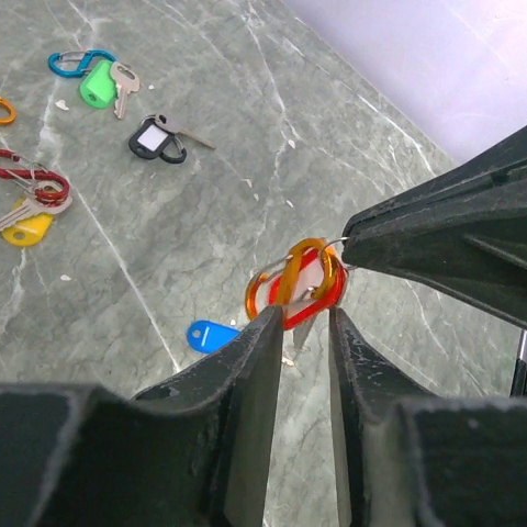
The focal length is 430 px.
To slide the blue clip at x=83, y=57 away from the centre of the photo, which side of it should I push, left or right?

right

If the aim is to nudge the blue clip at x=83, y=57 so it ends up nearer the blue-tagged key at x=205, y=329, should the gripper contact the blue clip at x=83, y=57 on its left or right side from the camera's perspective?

left

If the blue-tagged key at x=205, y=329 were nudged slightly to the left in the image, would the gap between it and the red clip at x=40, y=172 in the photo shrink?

yes

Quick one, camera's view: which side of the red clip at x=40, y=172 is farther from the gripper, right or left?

left

